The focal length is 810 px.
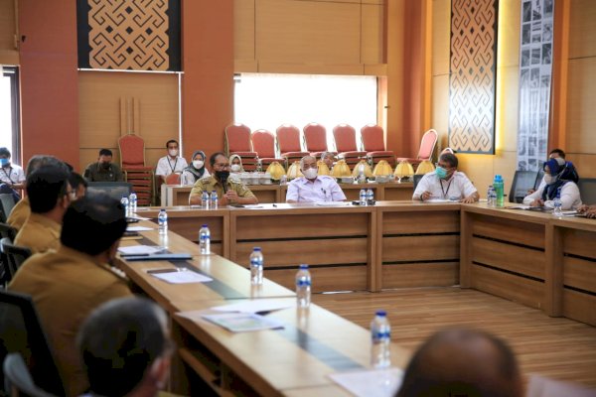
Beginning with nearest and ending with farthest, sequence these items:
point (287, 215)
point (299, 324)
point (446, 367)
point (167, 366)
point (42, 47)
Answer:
point (446, 367) < point (167, 366) < point (299, 324) < point (287, 215) < point (42, 47)

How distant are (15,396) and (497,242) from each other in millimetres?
5818

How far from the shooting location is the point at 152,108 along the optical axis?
13.7m

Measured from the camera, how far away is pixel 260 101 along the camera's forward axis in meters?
14.6

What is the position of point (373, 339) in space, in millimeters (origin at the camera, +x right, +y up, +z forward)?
(232, -432, 2467)

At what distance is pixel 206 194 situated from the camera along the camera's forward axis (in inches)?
282

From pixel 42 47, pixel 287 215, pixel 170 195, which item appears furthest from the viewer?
pixel 42 47

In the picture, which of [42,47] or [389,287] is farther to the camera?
[42,47]

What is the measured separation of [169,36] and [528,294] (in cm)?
885

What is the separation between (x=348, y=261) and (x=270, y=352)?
481 centimetres

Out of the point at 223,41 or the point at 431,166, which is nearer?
the point at 431,166

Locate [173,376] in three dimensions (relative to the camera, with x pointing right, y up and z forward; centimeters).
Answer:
(-54, -77, 350)

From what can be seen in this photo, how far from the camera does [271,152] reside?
1369 cm

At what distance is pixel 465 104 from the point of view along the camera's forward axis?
1343cm

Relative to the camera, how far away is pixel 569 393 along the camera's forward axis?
1848 millimetres

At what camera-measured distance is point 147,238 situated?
17.4ft

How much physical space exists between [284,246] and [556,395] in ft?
17.3

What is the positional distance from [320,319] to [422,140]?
11.7 meters

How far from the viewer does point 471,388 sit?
1.08m

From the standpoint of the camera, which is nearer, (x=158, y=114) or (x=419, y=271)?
(x=419, y=271)

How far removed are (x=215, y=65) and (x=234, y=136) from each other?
1288mm

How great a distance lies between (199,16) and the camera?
13625 mm

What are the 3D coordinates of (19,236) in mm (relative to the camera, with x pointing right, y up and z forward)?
(-1290, -177, 3746)
